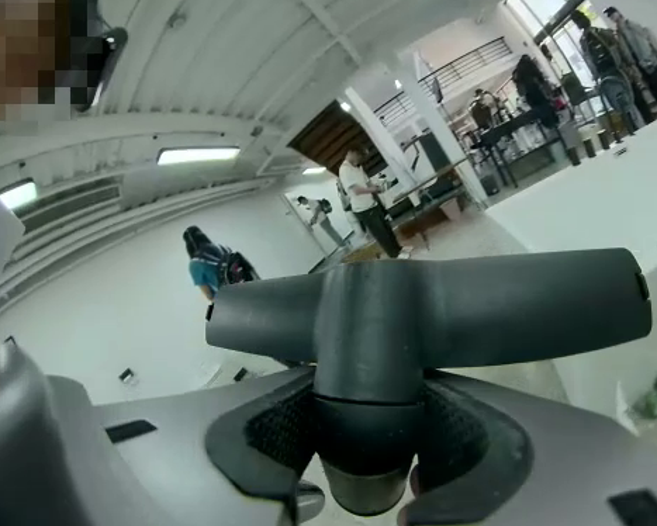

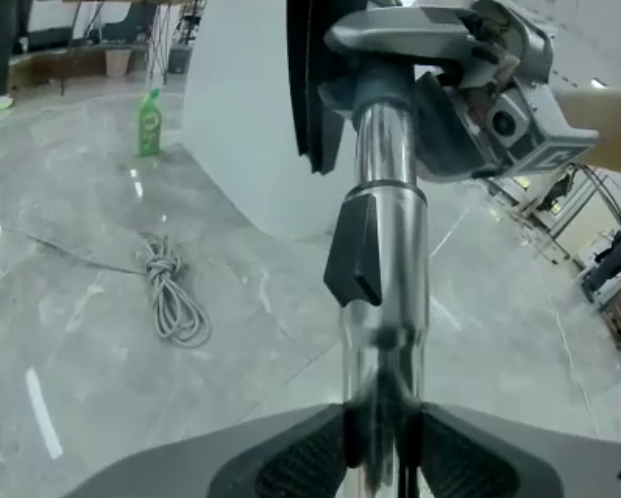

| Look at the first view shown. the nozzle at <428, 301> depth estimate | 0.1 metres. |
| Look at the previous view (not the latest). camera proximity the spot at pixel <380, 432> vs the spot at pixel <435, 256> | The spot at pixel <380, 432>. |
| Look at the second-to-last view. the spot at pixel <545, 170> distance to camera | 1.9 metres. |
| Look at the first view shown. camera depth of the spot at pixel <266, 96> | 2.5 metres. |
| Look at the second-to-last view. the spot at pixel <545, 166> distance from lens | 2.0 metres. |
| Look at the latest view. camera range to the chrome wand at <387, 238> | 0.1 metres. |
